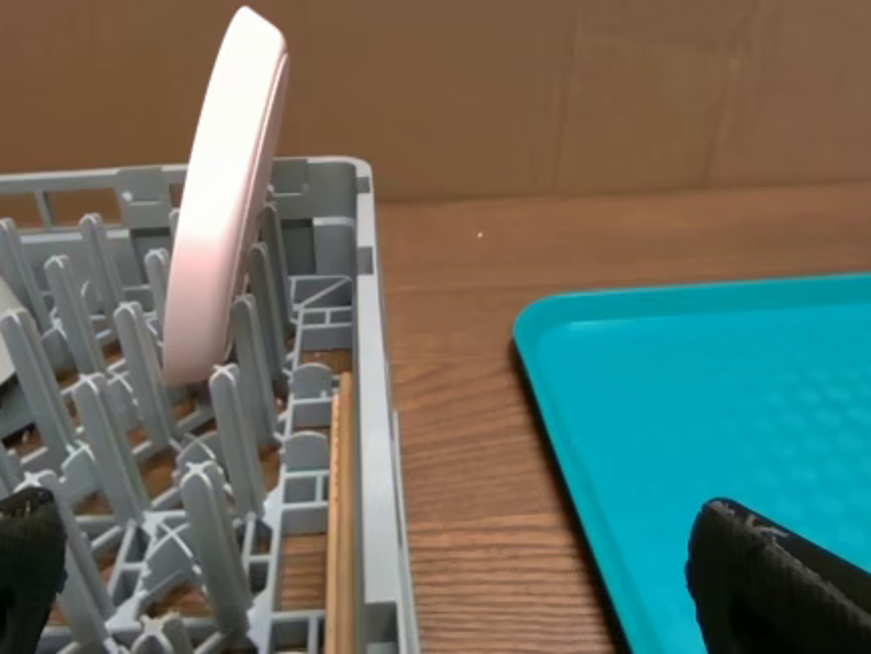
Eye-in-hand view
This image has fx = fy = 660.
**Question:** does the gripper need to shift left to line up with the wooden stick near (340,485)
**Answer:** Yep.

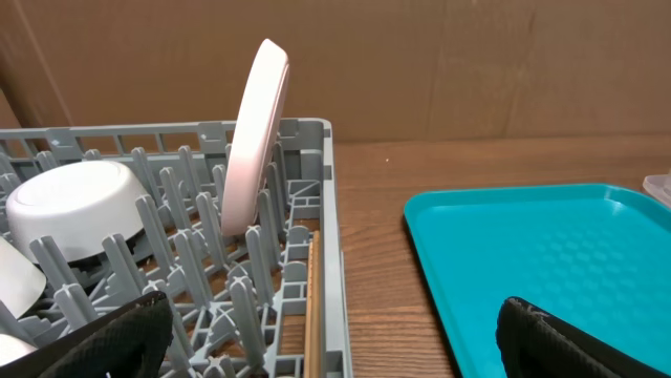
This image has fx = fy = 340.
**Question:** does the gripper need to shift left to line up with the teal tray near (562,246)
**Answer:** Nope.

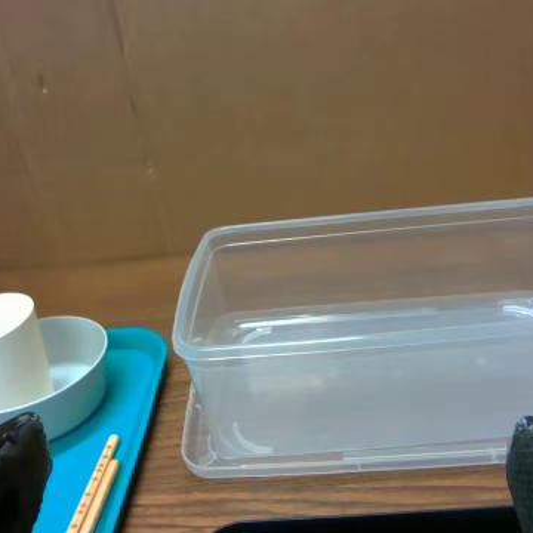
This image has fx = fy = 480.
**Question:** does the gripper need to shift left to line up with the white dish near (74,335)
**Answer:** Yep.

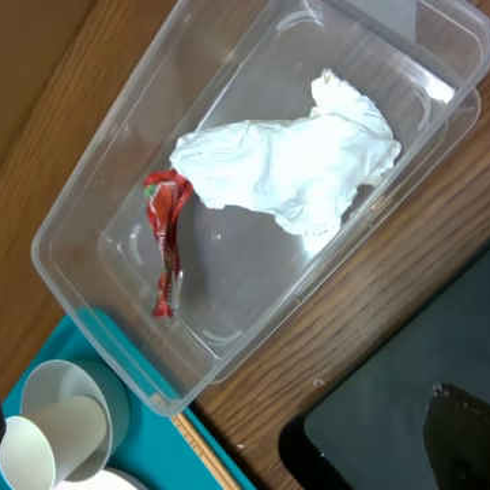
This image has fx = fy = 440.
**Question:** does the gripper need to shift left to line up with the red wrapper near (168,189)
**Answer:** Yep.

